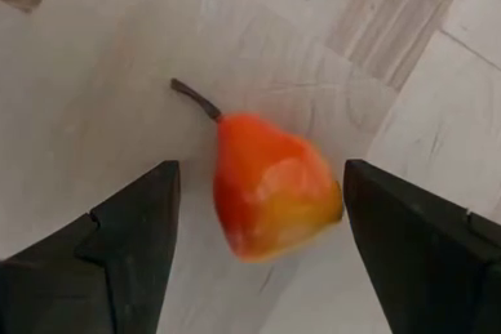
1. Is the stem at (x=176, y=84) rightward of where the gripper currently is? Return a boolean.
false
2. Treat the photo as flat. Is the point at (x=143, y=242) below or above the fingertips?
below
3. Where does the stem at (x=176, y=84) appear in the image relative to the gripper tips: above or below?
above
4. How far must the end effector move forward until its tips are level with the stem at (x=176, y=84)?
0.6cm
